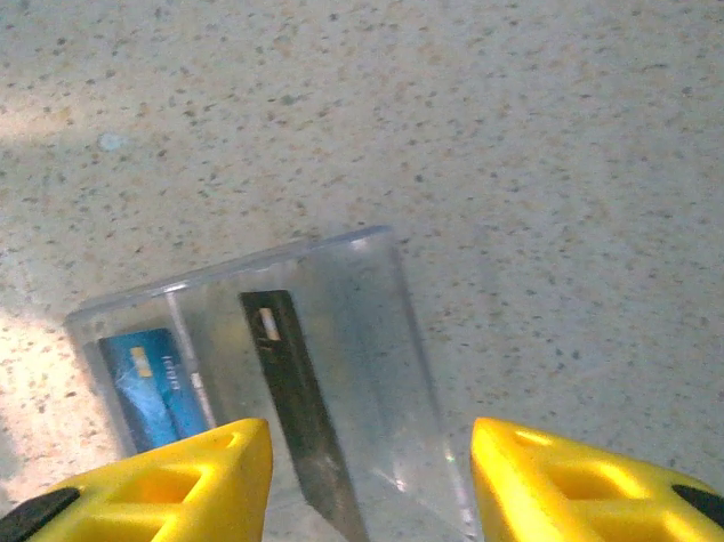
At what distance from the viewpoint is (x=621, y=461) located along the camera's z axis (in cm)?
6.9

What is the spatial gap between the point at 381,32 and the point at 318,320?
12.3 cm

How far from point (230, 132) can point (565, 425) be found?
0.198 m

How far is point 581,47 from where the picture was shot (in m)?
0.198

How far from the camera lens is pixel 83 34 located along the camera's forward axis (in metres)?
0.170

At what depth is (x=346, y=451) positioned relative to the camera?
193 mm

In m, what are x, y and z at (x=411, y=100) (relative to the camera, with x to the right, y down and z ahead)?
(0.021, -0.072, 0.189)

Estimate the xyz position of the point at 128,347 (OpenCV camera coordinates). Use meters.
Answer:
(-0.081, 0.027, 0.155)

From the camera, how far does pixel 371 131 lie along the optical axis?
187 millimetres

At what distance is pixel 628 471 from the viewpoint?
66mm

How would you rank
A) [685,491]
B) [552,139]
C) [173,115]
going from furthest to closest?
[552,139] > [173,115] > [685,491]

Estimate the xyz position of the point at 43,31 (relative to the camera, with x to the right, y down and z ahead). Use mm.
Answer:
(-120, -90, 168)

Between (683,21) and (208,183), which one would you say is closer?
(208,183)

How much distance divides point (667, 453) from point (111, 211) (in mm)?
277

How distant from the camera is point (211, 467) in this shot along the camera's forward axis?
2.72 inches

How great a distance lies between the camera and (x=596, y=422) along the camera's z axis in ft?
0.688

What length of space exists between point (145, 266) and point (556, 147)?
0.183 meters

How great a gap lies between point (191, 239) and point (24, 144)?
0.230 ft

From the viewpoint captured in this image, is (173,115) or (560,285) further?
(560,285)

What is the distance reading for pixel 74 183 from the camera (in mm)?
172

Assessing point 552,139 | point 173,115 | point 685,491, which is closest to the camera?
point 685,491

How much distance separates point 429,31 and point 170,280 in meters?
0.149

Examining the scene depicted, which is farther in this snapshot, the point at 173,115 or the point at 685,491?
the point at 173,115
